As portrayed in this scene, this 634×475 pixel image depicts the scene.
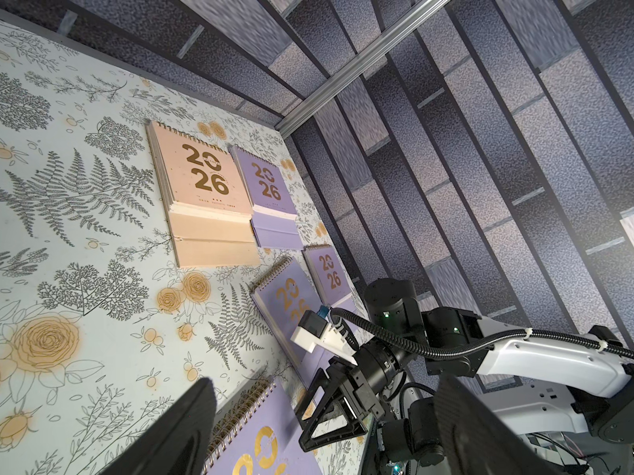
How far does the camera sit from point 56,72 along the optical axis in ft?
1.056

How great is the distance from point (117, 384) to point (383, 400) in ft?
0.998

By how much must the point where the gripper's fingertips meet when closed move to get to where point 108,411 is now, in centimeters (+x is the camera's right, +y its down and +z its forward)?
(-18.0, 8.9, 13.6)

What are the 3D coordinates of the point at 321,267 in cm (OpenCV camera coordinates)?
(1.2, 6.7, 63.5)

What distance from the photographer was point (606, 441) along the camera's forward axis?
13.89 inches

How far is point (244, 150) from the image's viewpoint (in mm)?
579

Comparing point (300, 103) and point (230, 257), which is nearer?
point (230, 257)

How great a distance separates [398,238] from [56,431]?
0.744 m

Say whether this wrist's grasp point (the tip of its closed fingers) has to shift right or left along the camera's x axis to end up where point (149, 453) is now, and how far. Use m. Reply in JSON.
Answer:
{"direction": "left", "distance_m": 0.043}

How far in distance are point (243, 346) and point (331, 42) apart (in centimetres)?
67.5

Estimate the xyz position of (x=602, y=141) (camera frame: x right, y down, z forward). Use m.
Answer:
(0.641, -0.202, 0.582)

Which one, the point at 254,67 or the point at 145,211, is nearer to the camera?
the point at 145,211

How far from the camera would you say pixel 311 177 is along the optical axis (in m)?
0.881

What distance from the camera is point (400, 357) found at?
350 millimetres

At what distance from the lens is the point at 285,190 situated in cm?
65.4

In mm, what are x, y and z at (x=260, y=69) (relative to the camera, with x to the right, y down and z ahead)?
(-132, -366, 621)

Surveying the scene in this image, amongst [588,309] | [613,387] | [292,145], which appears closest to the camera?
[613,387]

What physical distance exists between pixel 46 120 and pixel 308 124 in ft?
2.201

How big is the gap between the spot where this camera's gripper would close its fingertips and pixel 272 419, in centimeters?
31.9

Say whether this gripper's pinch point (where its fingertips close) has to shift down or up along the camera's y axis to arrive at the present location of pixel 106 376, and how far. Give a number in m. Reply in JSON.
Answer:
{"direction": "down", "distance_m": 0.065}

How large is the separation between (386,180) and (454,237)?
242mm

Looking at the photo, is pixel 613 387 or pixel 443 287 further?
pixel 443 287

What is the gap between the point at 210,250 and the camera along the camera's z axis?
15.66 inches

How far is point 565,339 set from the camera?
1.158ft

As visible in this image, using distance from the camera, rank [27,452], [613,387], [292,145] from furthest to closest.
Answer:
[292,145], [613,387], [27,452]

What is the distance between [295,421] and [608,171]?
2.671 ft

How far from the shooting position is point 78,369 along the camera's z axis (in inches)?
8.94
